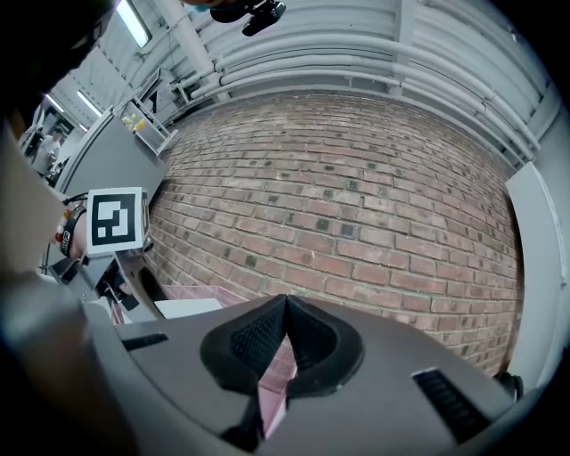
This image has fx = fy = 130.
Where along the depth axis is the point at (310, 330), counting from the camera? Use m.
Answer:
0.07
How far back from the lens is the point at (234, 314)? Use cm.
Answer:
7
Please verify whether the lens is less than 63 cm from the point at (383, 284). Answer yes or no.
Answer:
yes
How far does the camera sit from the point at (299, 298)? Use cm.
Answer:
10
